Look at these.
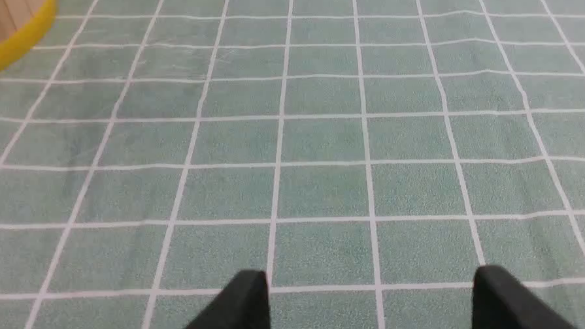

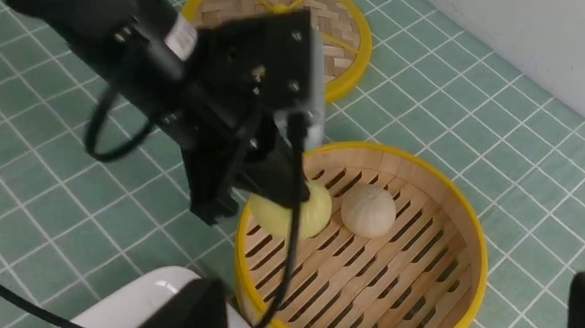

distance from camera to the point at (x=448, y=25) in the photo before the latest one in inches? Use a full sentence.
Measured from the camera, the point at (x=448, y=25) in the photo before the latest one is 16.3 inches away.

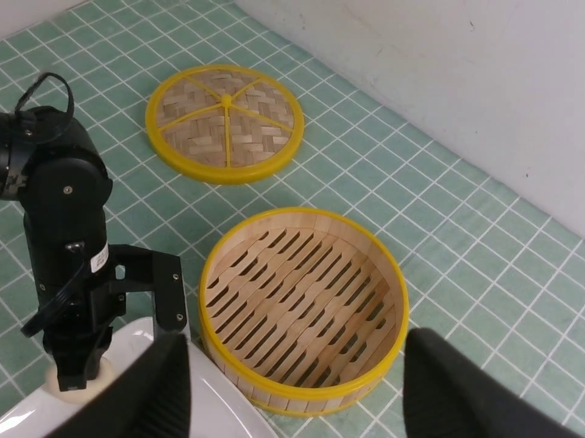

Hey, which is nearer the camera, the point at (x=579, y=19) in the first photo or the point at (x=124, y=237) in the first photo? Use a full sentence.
Looking at the point at (x=579, y=19) in the first photo and the point at (x=124, y=237) in the first photo, what sits nearer the lens is the point at (x=124, y=237) in the first photo.

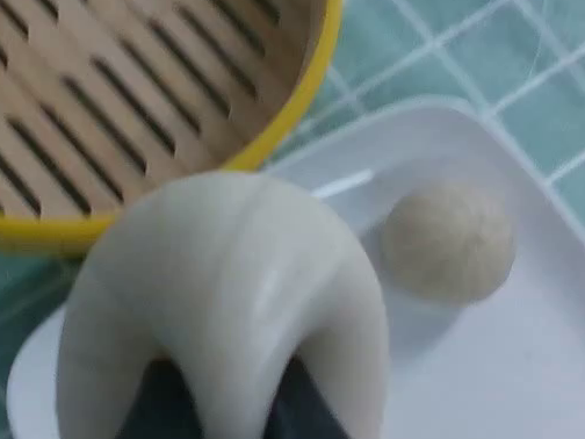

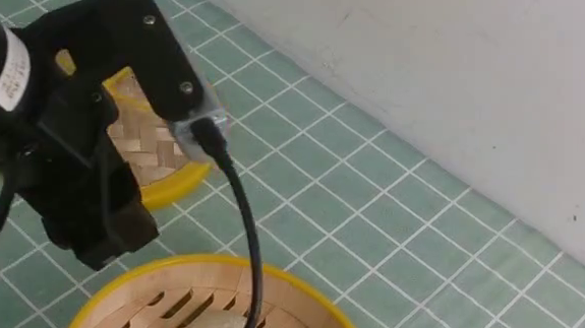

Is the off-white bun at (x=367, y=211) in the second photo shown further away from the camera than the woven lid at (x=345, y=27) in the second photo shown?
no

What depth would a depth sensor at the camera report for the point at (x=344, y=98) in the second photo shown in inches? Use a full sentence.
From where the picture was taken, the point at (x=344, y=98) in the second photo shown is about 31.3 inches away.

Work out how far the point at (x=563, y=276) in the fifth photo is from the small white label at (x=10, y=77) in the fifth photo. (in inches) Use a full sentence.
Between the point at (x=563, y=276) in the fifth photo and the small white label at (x=10, y=77) in the fifth photo, the distance is 22.6 inches.

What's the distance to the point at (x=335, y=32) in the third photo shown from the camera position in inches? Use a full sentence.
The camera is separated from the point at (x=335, y=32) in the third photo shown by 33.8 inches.

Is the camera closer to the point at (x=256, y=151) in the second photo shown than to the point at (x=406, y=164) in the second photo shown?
yes

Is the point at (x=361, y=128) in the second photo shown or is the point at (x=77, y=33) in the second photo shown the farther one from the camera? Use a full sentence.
Depth comparison of the point at (x=361, y=128) in the second photo shown and the point at (x=77, y=33) in the second photo shown: the farther is the point at (x=361, y=128) in the second photo shown.

